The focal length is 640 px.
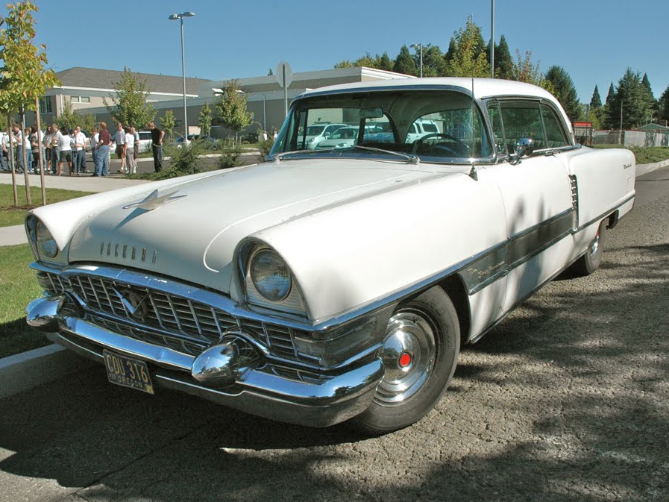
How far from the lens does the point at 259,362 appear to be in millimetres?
2448

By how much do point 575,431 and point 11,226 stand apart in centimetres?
807

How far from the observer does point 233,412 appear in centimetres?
322

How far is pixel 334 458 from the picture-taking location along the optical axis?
2725 millimetres

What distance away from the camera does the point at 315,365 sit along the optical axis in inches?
93.1

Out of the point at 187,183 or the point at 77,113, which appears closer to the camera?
the point at 187,183

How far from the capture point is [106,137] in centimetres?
1720

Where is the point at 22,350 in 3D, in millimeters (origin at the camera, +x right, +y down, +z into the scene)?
(-1847, 591, 3768)

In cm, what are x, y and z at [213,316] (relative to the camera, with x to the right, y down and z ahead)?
(-47, 26, 252)

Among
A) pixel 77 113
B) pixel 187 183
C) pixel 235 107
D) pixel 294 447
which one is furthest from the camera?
pixel 77 113

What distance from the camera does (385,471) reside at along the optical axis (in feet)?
8.54

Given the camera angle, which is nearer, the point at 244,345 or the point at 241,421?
the point at 244,345

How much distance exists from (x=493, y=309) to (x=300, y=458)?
131 centimetres

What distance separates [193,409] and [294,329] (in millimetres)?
1207

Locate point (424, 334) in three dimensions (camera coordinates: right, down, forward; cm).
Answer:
(41, 38, 290)

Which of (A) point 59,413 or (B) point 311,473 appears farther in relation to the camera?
(A) point 59,413

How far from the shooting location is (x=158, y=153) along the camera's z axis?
1706 centimetres

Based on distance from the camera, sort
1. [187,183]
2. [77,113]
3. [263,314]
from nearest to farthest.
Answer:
[263,314], [187,183], [77,113]

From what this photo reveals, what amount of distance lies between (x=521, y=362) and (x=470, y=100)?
5.09ft

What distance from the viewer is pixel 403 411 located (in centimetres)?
284

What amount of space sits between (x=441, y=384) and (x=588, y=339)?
1517mm

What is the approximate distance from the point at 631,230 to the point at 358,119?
17.0 ft

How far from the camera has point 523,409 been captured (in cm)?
312
